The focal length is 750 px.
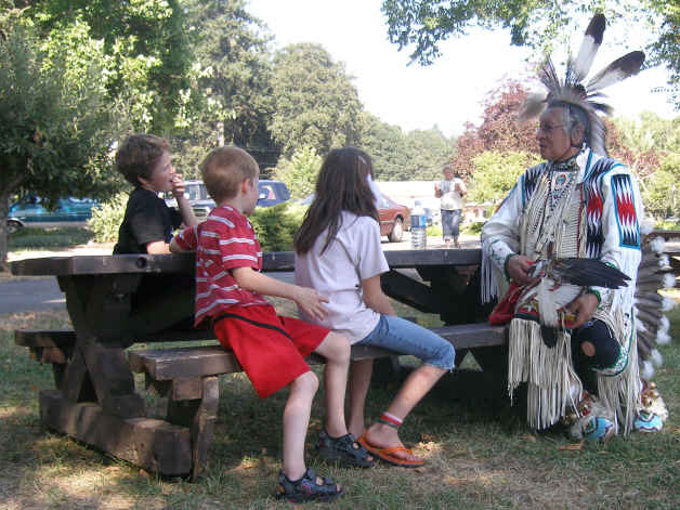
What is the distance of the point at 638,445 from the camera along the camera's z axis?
3643 mm

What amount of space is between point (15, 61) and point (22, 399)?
990 cm

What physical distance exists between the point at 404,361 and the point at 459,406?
4.57ft

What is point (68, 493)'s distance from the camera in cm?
302

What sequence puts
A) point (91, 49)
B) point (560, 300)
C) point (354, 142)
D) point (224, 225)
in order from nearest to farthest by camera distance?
point (224, 225), point (560, 300), point (91, 49), point (354, 142)

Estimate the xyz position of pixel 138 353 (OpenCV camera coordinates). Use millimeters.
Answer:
(-812, 396, 3033)

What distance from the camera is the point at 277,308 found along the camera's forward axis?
8555 millimetres

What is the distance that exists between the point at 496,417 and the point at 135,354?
7.00ft

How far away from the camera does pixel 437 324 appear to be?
7.33 metres

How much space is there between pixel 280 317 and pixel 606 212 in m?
1.71

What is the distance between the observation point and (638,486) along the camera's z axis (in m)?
3.11

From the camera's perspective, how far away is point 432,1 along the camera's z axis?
15.0 metres

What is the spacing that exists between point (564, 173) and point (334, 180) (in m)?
1.41

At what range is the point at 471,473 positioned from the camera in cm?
330

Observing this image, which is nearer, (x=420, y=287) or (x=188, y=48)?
(x=420, y=287)

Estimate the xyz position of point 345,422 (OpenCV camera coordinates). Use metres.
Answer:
(0.03, 0.83, 3.72)

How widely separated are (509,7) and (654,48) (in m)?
2.86

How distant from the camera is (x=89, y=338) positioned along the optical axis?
3.48 m

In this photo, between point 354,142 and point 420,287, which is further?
point 354,142

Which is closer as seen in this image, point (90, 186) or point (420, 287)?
point (420, 287)

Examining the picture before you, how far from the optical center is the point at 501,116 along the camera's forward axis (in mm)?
31891

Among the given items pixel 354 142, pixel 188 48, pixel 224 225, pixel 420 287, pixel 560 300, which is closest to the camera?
pixel 224 225

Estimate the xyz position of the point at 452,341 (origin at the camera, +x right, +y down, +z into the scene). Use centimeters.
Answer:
(53, 41, 358)
